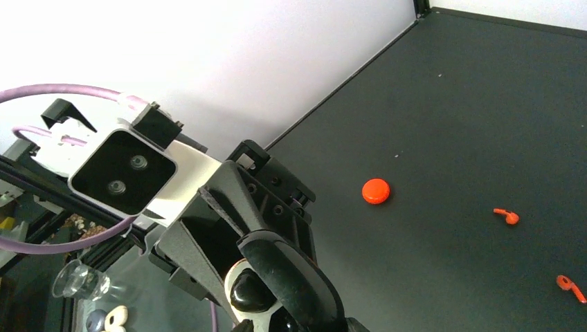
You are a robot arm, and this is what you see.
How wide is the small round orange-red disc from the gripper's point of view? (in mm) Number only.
49
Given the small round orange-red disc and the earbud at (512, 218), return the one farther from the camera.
small round orange-red disc
